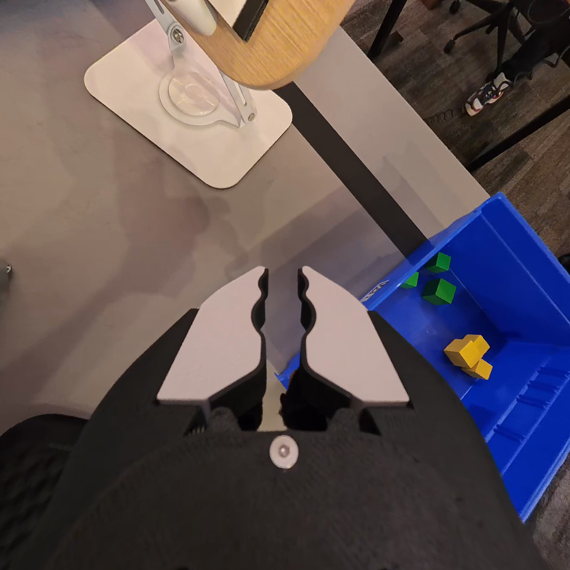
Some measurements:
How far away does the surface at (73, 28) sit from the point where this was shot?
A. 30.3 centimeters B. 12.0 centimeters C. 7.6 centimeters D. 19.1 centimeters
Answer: A
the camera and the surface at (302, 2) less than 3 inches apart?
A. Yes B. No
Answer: B
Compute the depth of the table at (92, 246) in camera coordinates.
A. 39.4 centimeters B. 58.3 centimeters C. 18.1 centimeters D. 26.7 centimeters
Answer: D
